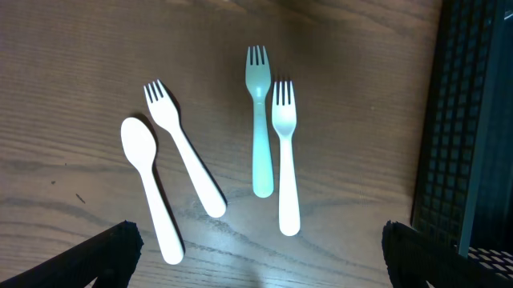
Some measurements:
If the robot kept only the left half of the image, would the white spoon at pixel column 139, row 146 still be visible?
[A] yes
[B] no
A
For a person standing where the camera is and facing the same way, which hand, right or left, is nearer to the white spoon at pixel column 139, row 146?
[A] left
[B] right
A
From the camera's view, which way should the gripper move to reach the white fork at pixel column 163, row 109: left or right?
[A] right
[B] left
B
